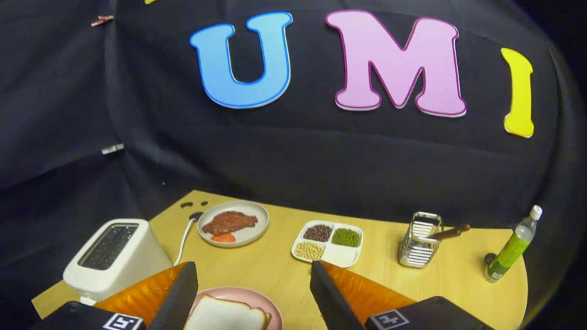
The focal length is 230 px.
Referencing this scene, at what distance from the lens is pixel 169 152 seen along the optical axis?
87.8 cm

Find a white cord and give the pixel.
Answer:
(181, 249)

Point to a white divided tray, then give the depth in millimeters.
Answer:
(346, 258), 464 millimeters

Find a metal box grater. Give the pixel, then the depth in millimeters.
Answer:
(419, 243), 401 millimeters

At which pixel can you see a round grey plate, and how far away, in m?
(244, 235), 0.582 m

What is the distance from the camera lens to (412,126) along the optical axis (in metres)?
0.514

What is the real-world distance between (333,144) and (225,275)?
456mm

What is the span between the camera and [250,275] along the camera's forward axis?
446 millimetres

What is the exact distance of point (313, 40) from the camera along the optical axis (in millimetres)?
494

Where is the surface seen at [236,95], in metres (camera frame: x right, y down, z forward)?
(-0.159, -0.236, 0.640)

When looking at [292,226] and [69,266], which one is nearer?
[69,266]

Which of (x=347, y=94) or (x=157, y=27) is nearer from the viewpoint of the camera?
(x=347, y=94)

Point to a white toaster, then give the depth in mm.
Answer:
[116, 260], 266 mm

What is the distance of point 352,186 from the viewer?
647mm

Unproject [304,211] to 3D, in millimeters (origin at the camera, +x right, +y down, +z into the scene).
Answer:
(34, 158, 677)

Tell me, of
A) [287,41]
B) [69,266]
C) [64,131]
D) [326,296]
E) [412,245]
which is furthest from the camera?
[64,131]

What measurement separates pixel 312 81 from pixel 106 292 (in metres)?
0.656

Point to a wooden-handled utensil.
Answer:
(450, 232)

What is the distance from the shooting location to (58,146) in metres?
0.570

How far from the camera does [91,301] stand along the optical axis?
0.193 metres

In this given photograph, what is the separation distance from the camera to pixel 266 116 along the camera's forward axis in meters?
0.642

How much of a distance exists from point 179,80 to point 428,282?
960 mm

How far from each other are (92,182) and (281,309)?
95.0 cm
